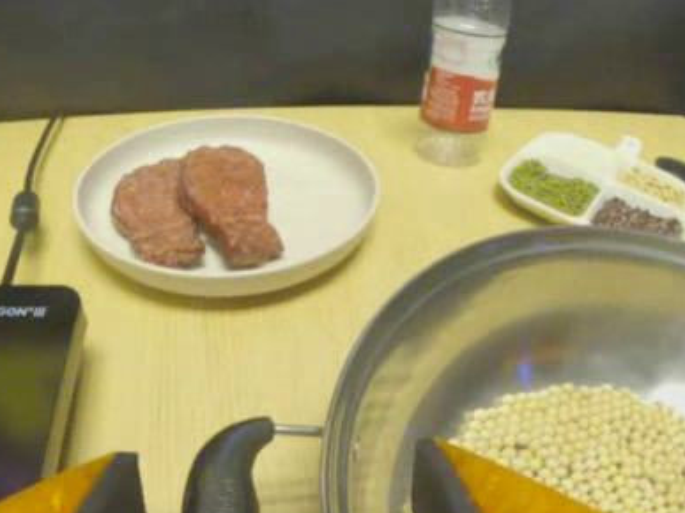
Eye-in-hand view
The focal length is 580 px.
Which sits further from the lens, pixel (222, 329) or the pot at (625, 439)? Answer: pixel (222, 329)
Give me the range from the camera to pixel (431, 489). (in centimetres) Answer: 13.4
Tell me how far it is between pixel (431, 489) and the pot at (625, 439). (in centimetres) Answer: 16.0
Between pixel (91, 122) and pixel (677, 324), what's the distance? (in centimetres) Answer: 52.0
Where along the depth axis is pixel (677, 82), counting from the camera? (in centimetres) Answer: 58.7
